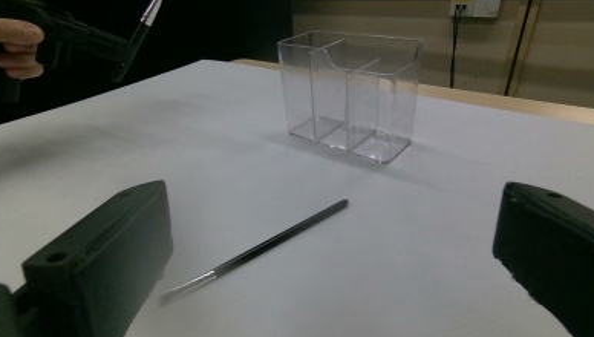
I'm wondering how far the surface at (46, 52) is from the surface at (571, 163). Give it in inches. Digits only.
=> 20.1
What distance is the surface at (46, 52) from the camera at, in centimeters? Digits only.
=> 33.8
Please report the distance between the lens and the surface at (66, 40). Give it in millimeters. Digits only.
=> 334
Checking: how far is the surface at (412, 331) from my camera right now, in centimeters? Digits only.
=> 17.4
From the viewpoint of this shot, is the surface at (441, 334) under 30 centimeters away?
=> yes
